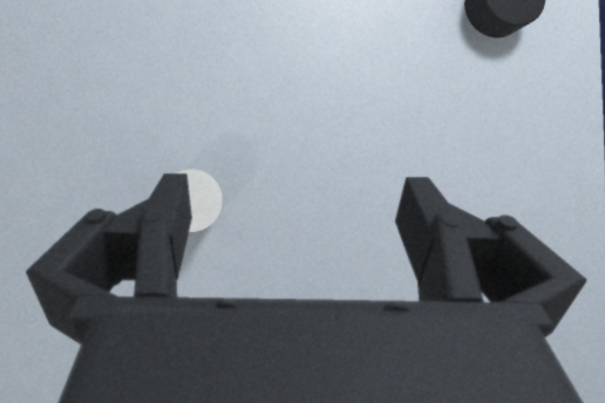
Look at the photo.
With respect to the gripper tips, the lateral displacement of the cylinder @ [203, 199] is 0.055 m left.
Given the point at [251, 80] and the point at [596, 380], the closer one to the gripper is the point at [251, 80].
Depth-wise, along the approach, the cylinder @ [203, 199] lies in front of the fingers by 0.130 m.
